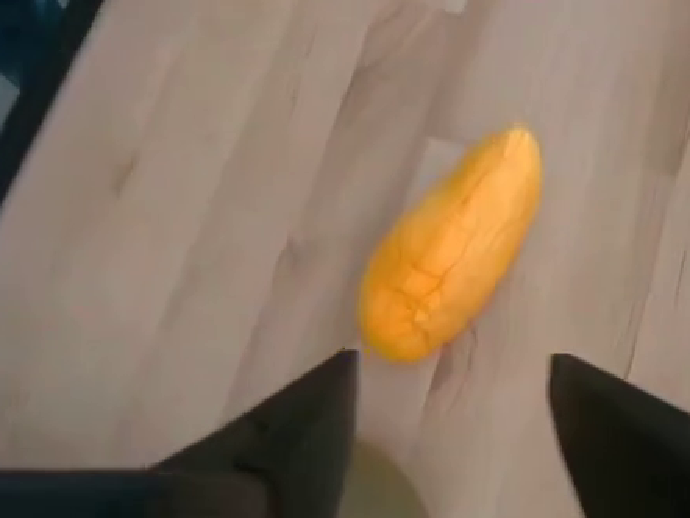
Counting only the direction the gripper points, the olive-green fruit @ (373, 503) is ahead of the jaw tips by 3 in.
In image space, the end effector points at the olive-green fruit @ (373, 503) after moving down.
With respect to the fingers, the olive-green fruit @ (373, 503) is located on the left.
